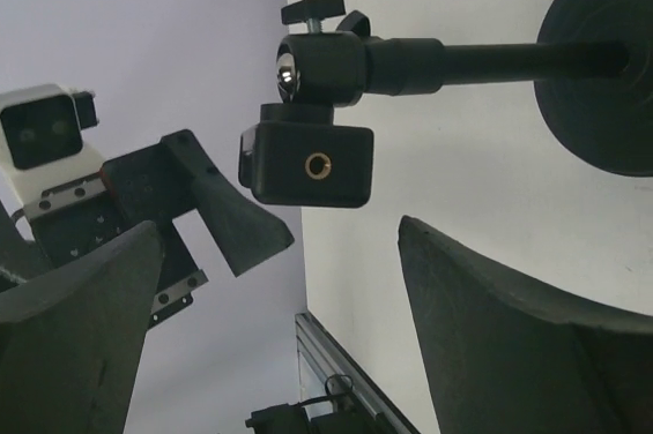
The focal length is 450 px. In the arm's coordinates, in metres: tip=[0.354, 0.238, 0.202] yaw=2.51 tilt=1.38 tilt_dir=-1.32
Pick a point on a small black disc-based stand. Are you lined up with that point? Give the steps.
Small black disc-based stand: at (600, 118)
Spot straight below the gripper: right of the image
Gap right in the image ≈ -0.042 m
Gap up in the image ≈ 0.027 m
Image right, in the arm's axes = (cos(yaw), sin(yaw)) = (cos(2.51), sin(2.51)) = (-0.807, 0.590)
Image up, in the arm's axes = (-sin(yaw), cos(yaw)) = (-0.590, -0.807)
Move = gap right × image right + gap up × image up = -0.042 × (-0.807, 0.590) + 0.027 × (-0.590, -0.807) = (0.018, -0.047) m
Target = tip + move = (0.354, 0.238) + (0.018, -0.047) = (0.372, 0.191) m
Length of the move = √(0.018² + (-0.047)²) = 0.050 m
Lined up (within 0.02 m)? 0.050 ≥ 0.02, so no
